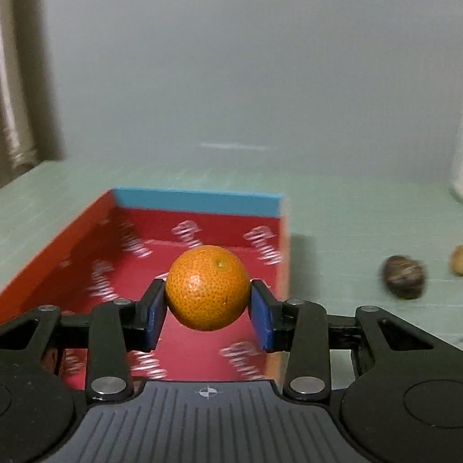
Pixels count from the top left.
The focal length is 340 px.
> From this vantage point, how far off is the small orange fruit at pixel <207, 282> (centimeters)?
Relative to the camera, the small orange fruit at pixel <207, 282> sits at a depth of 12.3 centimeters.
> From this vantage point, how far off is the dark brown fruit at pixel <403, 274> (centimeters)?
Relative to the camera, the dark brown fruit at pixel <403, 274> sits at a depth of 22.3 centimeters.
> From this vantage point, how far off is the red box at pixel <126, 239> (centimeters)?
Relative to the camera, the red box at pixel <126, 239> sits at a depth of 32.2 centimeters.
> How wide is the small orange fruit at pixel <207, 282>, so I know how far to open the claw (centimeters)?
To grasp the small orange fruit at pixel <207, 282>, the gripper must open about 3.3 centimeters.
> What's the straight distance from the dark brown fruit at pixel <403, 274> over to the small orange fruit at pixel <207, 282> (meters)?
From the dark brown fruit at pixel <403, 274> to the small orange fruit at pixel <207, 282> it is 0.181 meters.
